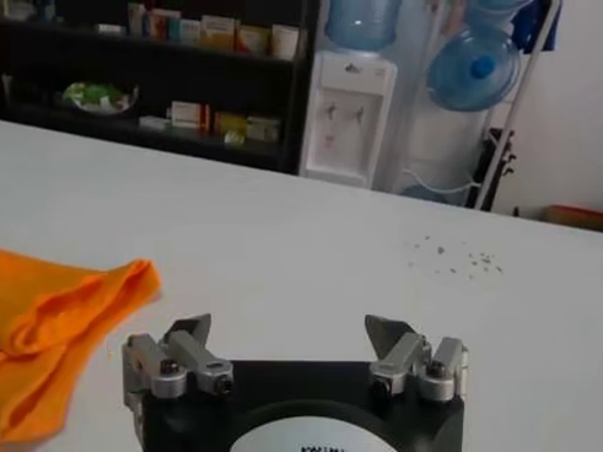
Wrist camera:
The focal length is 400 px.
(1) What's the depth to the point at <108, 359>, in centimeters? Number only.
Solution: 31.0
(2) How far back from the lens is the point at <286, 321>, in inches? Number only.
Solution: 14.9
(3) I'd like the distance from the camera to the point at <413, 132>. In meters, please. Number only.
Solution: 1.882
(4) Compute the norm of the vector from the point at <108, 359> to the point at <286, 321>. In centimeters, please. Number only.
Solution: 15.7
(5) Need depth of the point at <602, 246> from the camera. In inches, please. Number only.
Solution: 23.7
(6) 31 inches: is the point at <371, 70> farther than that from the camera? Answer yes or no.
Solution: Yes
